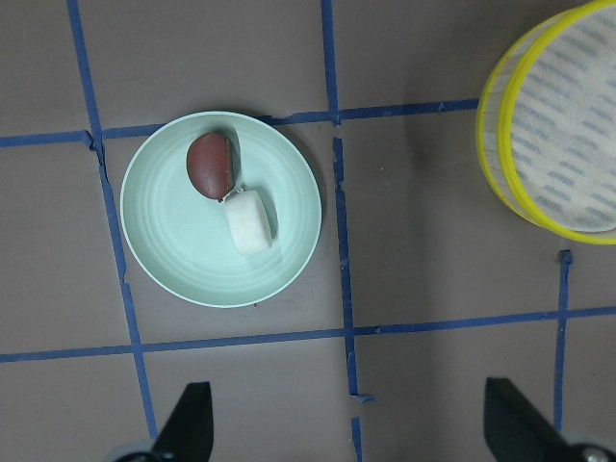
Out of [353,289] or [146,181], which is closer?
[146,181]

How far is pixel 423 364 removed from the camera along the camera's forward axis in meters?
0.517

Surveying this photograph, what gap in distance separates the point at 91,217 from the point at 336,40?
12.16 inches

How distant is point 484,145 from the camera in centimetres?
43.5

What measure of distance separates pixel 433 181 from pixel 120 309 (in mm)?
368

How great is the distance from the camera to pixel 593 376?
524 mm

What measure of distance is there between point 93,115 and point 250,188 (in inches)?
6.73

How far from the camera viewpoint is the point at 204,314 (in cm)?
49.9

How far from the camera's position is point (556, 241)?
18.98 inches

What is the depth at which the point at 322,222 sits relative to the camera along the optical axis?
0.475 m

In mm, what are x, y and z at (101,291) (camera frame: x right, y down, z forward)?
(-230, 64, 491)

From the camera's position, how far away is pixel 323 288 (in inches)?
19.40

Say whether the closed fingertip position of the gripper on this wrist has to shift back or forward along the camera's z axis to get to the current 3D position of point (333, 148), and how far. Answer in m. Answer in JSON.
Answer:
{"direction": "forward", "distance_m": 0.296}

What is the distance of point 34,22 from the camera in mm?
425

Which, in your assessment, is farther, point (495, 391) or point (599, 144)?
point (599, 144)

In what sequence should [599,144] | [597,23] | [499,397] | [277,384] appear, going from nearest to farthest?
[499,397], [597,23], [599,144], [277,384]

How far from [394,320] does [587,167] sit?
0.249 m

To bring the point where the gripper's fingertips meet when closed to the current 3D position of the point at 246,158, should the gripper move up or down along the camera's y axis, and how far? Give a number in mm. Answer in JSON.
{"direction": "up", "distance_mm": 133}

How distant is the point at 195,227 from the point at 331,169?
154 millimetres

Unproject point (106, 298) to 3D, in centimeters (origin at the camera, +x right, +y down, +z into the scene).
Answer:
(-22.6, 7.3, 49.4)

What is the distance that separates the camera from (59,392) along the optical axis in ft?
1.709

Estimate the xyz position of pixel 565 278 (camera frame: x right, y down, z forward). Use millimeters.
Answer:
(282, 51, 494)

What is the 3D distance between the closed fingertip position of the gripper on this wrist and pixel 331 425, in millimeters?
415

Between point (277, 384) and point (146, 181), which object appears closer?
point (146, 181)

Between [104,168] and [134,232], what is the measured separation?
74 mm

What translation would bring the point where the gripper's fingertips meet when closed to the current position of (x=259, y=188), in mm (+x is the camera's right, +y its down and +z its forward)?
(-65, -104, 301)

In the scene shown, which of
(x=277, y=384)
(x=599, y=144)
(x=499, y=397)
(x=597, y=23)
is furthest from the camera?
(x=277, y=384)
